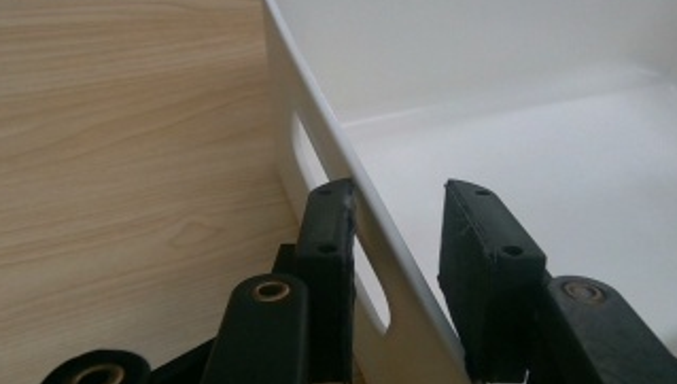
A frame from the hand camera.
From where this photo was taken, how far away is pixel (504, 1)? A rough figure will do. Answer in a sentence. Its depth is about 226 mm.
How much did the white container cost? Can't tell from the photo.
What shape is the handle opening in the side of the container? A long slot with rounded ends.
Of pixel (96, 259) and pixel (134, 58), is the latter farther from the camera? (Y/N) Y
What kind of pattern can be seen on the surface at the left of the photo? It has a light wood-grain pattern.
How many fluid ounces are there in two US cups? 16 fluid ounces
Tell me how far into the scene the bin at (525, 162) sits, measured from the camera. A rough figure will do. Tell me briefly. 236 mm, roughly.
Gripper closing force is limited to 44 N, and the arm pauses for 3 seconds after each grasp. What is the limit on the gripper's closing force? The closing force is limited to 44 N.
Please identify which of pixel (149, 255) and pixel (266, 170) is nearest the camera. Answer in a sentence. Pixel (149, 255) is nearer.
